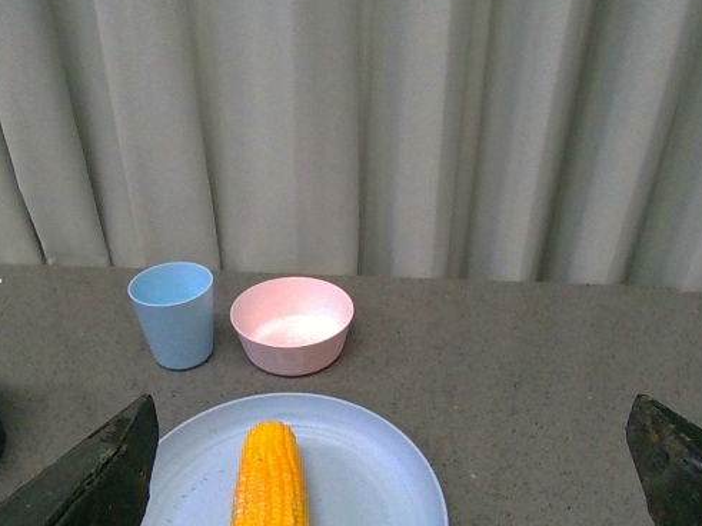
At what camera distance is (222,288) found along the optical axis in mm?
682

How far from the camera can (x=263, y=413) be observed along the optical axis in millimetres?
463

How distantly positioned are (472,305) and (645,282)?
0.244 metres

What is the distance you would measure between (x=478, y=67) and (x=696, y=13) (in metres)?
0.208

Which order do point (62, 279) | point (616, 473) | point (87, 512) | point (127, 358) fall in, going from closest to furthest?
point (87, 512) < point (616, 473) < point (127, 358) < point (62, 279)

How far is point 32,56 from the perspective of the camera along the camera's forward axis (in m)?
0.572

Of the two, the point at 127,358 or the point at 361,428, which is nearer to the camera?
the point at 361,428

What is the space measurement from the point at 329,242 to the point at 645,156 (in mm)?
362

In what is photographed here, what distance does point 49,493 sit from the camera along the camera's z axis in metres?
0.071

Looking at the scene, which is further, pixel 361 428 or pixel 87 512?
pixel 361 428

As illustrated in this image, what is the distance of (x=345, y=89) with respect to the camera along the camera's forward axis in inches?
23.87

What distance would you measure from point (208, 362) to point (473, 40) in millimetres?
427

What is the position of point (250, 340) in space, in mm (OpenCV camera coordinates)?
(-91, 71, 515)

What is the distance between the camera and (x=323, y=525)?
38.7cm

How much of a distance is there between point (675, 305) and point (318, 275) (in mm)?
416

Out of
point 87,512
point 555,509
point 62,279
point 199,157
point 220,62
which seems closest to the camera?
point 87,512

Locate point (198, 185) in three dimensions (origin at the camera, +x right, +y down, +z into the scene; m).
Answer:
(-0.176, -0.089, 0.651)

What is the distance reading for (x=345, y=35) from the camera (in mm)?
579

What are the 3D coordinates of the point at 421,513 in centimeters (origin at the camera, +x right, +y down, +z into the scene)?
(4.8, 17.3, 38.7)

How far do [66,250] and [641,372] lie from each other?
0.666 metres

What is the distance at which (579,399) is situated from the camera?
1.680 feet

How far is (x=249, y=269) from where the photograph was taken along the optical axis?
721 mm

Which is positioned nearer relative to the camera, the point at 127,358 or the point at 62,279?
the point at 127,358
